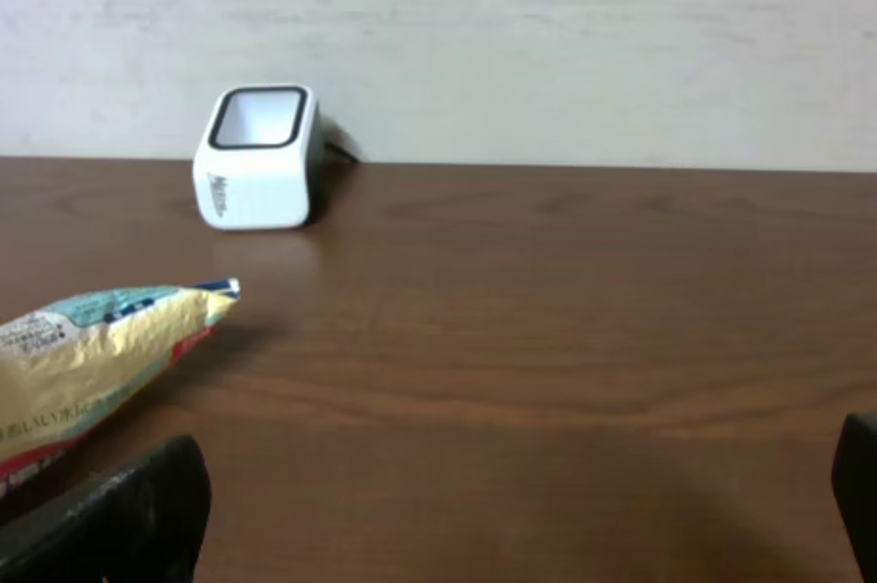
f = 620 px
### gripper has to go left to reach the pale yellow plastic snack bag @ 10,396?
Yes

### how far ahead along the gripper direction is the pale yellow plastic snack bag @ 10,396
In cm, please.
12.9 cm.

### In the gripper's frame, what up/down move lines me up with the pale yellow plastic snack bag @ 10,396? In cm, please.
Down: 8.3 cm.

